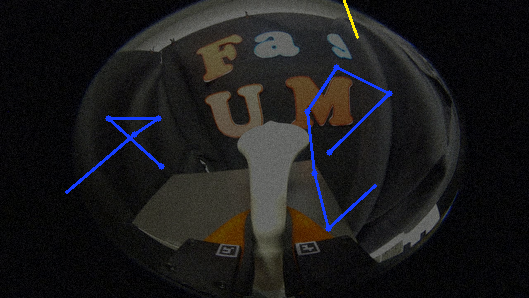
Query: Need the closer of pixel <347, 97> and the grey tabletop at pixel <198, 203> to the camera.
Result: The grey tabletop at pixel <198, 203>
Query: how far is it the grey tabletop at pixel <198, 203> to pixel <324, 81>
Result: 82.6 cm
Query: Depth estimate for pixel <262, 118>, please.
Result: 74.4 cm
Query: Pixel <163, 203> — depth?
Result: 29.3 cm
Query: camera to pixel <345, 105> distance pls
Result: 61.4 cm
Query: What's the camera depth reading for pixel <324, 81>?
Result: 58.5 cm
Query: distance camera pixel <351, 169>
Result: 79.6 cm
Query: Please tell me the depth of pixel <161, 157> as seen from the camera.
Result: 67.3 cm
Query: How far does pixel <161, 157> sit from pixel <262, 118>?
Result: 69.6 cm
